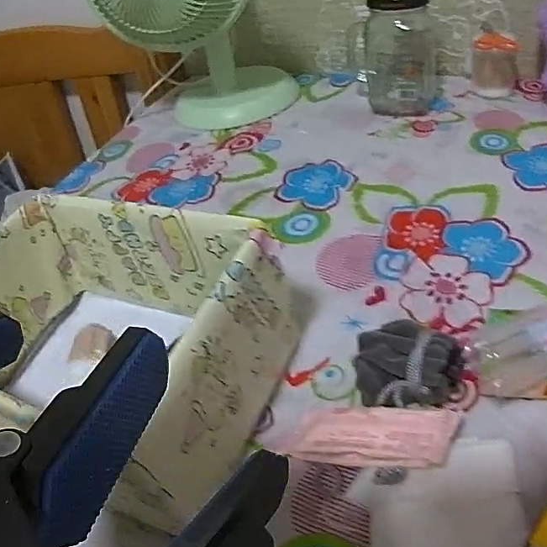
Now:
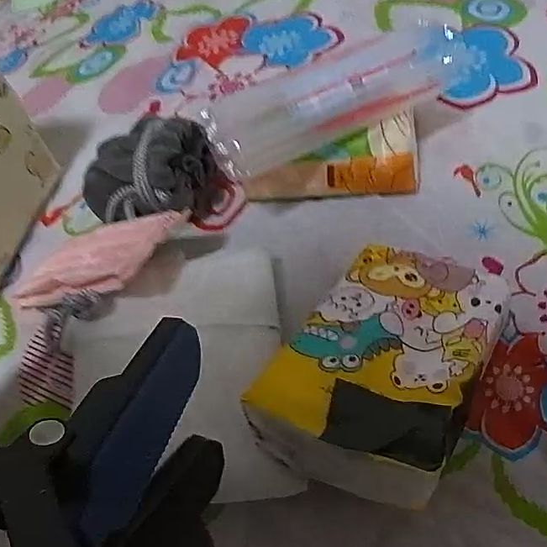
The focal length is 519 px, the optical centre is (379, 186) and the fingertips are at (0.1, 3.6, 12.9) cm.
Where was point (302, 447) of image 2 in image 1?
out of view
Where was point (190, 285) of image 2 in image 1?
[464, 463]
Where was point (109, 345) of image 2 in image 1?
[408, 504]
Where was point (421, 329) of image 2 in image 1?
out of view
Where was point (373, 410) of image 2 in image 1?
out of view
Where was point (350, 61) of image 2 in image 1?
out of view
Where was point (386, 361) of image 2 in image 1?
out of view
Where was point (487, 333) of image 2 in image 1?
out of view
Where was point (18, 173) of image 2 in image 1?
[279, 343]
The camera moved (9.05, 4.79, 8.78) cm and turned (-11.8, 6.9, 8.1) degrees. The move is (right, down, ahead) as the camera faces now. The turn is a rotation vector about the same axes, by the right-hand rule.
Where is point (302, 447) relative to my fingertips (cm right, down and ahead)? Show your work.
In image 1: out of view, so can't triangulate
Estimated depth ~ 11.4 cm
Right of the camera ~ -1.9 cm
Down from the camera ~ 6.4 cm
From the fingertips = (right, down, depth) - fingertips = (-1.9, 6.4, 11.4) - (0.1, 3.6, 12.9) = (-2.0, 2.8, -1.5) cm
Between the fingers? no
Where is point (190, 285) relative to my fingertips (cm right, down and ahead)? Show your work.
In image 1: (464, 463)
Lens distortion: too large to triangulate
Estimated depth ~ 16.9 cm
Right of the camera ~ -6.6 cm
Down from the camera ~ 3.4 cm
From the fingertips = (right, down, depth) - fingertips = (-6.6, 3.4, 16.9) - (0.1, 3.6, 12.9) = (-6.7, -0.2, 4.0) cm
Between the fingers? no
